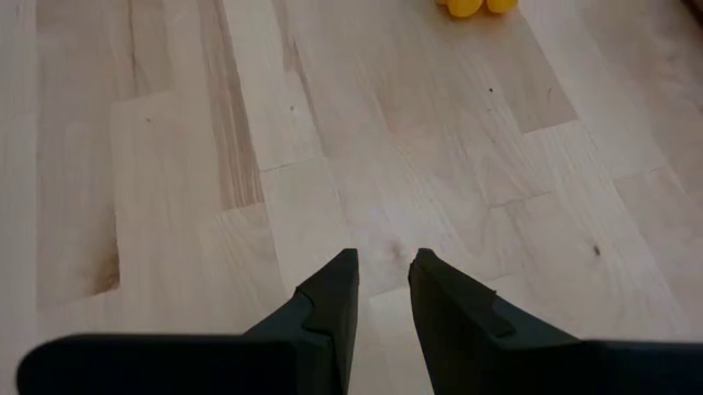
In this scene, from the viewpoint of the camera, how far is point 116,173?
0.766 feet

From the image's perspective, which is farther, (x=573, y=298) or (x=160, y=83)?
(x=160, y=83)

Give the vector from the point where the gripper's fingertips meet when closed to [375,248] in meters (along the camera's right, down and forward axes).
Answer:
(0.003, 0.013, 0.116)

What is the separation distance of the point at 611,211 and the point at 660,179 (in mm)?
48

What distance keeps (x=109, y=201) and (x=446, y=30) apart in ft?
0.90

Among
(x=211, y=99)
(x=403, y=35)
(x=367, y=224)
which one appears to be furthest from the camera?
(x=403, y=35)

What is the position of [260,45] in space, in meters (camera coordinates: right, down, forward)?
(-0.071, -0.118, 0.271)

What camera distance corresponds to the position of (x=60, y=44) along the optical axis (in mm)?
264

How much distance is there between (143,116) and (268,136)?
90 mm

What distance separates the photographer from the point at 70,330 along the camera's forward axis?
7.95 inches

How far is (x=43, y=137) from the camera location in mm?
240

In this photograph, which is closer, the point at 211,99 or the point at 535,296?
the point at 535,296

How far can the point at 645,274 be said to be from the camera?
0.740 ft

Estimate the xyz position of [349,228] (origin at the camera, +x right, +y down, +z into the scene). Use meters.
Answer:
(-0.003, 0.019, 0.228)

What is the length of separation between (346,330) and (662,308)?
0.25m

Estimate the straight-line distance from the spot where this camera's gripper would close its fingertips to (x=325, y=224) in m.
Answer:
0.12

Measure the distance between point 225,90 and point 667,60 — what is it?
1.138 ft

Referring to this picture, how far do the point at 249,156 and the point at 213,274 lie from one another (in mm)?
81

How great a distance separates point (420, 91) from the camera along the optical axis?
264 mm

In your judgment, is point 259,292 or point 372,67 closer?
point 259,292

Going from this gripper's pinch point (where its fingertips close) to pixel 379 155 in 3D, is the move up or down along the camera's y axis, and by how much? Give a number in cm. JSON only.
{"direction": "up", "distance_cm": 4.9}

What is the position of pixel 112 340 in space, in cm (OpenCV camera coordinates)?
(-2.3, 1.4, 3.4)

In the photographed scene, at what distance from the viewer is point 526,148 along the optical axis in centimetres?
25.2

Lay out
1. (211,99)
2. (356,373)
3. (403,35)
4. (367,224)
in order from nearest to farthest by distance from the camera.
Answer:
1. (356,373)
2. (367,224)
3. (211,99)
4. (403,35)

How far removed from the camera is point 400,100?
26.1 cm

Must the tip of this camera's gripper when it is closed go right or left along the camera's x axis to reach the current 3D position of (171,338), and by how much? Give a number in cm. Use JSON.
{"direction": "left", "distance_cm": 2.8}

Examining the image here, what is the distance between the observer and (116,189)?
0.23 metres
